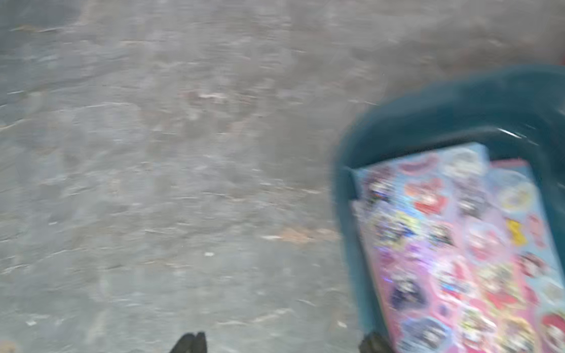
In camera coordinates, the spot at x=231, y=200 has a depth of 26.8 cm.
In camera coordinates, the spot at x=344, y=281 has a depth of 24.7 cm.
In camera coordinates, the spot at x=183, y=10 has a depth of 30.4 cm.
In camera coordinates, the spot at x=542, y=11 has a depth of 26.1 cm.
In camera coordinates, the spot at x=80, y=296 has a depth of 27.0 cm.
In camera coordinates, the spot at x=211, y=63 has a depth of 29.1 cm.
